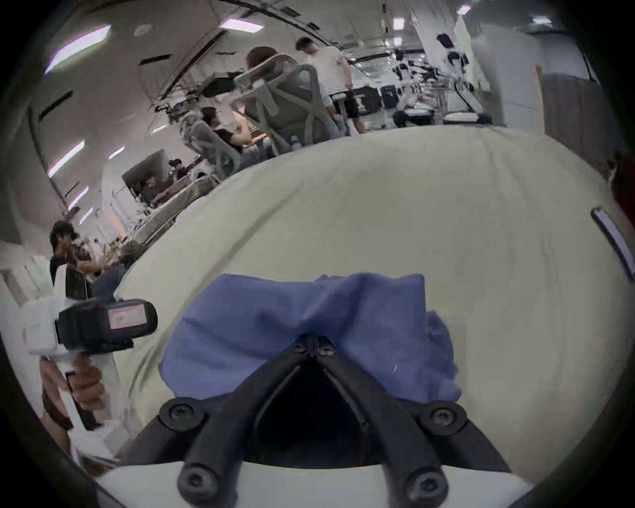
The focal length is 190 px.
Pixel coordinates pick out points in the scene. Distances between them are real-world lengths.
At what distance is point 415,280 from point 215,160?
5.754ft

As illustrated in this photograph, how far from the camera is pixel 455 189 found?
0.735ft

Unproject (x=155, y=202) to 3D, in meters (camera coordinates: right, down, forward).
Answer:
(-3.089, -0.987, 2.627)

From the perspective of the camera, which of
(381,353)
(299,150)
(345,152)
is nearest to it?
(381,353)

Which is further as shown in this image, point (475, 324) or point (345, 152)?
point (345, 152)

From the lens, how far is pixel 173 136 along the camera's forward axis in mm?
4365

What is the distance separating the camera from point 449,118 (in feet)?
5.237

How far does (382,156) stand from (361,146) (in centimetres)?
17.9

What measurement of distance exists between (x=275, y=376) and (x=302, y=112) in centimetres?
112.6

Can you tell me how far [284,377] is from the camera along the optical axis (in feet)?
0.220

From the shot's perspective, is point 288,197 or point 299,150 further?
point 299,150

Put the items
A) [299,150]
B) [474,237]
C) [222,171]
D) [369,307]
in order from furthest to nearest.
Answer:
[222,171] → [299,150] → [474,237] → [369,307]

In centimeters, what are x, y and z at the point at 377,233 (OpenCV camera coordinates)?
(7.0, -2.4, 21.4)

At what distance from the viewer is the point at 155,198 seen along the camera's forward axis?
101.21 inches

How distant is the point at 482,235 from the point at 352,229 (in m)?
0.159

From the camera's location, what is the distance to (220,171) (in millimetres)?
1423

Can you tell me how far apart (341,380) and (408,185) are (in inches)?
11.75

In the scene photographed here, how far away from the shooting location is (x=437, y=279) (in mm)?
144

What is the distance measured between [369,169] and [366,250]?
9.84 inches

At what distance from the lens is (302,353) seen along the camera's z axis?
0.084 meters

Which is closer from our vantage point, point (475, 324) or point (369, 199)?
point (475, 324)

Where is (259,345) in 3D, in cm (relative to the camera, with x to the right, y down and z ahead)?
(-4.4, 7.0, 13.0)

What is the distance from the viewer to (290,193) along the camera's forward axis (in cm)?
41.4
